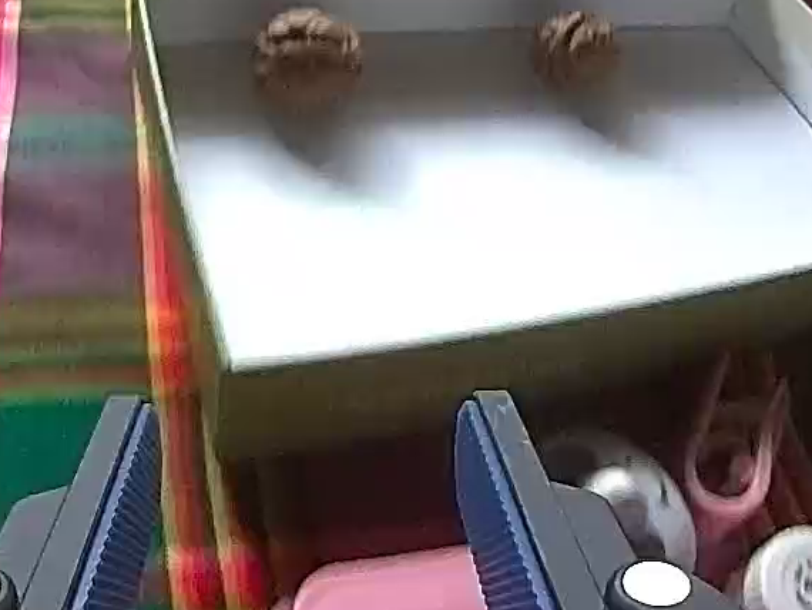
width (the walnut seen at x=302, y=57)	3.0 centimeters
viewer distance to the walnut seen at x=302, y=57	24.1 centimeters
